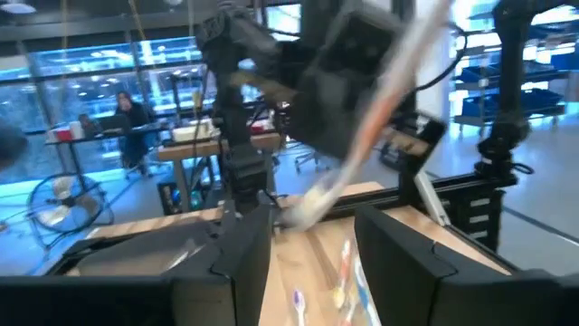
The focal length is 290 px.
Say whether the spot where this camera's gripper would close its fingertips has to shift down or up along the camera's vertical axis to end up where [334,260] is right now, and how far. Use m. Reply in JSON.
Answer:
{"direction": "down", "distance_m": 0.141}

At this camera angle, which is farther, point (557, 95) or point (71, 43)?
point (557, 95)

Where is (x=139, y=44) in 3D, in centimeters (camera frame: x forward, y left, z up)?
(361.6, 188.7, 150.4)

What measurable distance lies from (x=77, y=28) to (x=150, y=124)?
1.423 m

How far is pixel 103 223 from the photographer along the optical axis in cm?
277.4

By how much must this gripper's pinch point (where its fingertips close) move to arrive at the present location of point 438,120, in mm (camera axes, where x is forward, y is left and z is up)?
(123, -107, 55)

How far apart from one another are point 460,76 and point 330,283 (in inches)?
176.93

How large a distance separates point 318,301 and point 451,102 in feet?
14.732

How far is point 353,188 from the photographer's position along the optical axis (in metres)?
0.785

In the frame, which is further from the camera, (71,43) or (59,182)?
(71,43)

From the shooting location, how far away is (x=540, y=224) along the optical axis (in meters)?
2.001

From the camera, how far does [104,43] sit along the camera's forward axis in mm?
3568

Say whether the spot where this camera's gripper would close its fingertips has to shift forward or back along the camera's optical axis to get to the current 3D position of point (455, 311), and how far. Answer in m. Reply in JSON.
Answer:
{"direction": "back", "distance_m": 0.056}

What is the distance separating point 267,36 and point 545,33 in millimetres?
5608

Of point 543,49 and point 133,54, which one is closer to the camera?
point 133,54

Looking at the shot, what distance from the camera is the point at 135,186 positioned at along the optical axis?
3.721m

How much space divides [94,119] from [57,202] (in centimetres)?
120.0

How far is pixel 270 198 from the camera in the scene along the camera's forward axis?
620 mm

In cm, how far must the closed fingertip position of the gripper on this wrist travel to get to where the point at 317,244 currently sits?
45.7

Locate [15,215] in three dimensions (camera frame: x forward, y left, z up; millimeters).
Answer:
(3173, 3015, -549)

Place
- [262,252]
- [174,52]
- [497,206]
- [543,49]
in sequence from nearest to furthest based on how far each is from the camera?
1. [262,252]
2. [497,206]
3. [174,52]
4. [543,49]

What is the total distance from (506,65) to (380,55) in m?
0.588

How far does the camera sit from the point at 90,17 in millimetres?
3488

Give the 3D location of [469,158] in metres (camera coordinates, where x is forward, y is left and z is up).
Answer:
(3.274, -2.011, 0.077)

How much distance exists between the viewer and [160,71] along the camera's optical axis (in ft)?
12.107

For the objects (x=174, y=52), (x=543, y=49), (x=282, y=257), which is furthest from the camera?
(x=543, y=49)

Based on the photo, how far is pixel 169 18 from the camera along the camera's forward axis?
11.786ft
